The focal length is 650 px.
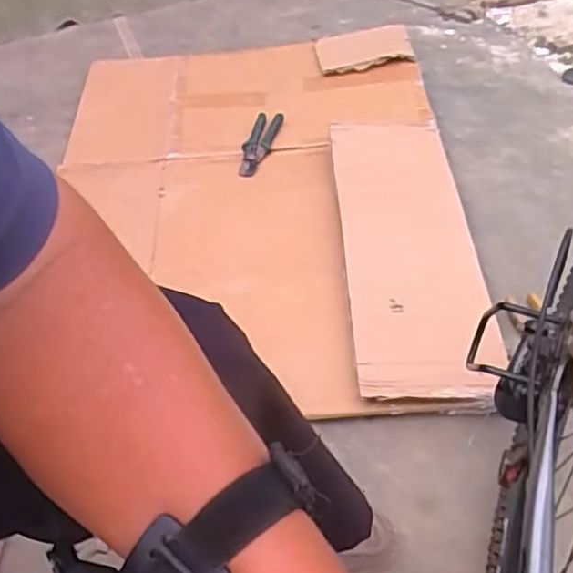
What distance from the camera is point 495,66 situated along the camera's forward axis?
4.525 ft

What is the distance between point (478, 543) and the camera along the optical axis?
2.365 ft

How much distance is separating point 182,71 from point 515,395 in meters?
1.150

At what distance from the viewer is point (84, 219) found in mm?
276

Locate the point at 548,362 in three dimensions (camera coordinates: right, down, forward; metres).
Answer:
(0.192, 0.056, 0.481)

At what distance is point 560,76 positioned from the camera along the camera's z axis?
1.349m

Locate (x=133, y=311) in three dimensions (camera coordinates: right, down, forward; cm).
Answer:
(-6.1, 1.0, 25.8)

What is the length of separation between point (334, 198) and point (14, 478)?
0.766 m

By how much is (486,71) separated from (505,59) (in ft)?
0.166

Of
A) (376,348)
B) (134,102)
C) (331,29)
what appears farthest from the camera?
(331,29)

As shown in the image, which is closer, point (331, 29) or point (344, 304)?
point (344, 304)

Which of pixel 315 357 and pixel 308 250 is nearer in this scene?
pixel 315 357

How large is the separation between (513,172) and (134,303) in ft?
3.300

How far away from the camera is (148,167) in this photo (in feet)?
3.974

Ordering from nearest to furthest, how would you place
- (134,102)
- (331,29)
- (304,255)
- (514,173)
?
(304,255) → (514,173) → (134,102) → (331,29)

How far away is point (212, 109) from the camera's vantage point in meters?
1.322

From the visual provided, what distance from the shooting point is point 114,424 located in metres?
0.239

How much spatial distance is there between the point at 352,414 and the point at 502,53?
95.6cm

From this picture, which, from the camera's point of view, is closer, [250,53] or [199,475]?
[199,475]

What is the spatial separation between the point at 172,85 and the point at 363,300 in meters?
0.767

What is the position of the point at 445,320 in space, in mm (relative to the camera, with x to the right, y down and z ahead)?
(214, 46, 880)

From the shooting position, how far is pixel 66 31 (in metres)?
1.671

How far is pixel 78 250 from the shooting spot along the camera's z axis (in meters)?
0.260
